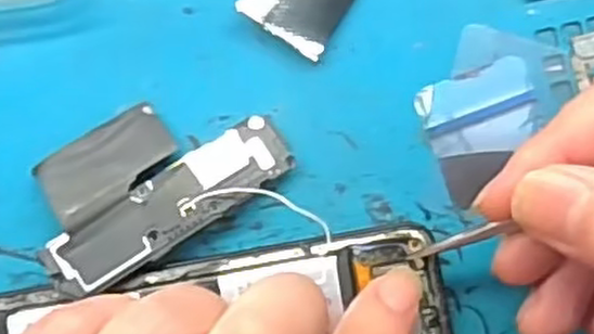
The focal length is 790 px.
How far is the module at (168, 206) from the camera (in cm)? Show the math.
Endpoints: (53, 268), (282, 139)
True size ≈ 6.8 cm
Apparent size = √((282 − 53)² + (268 − 139)²) = 263 px
Distance from the camera = focal length × true size ÷ apparent size = 790 × 6.8 ÷ 263 = 20.4 cm
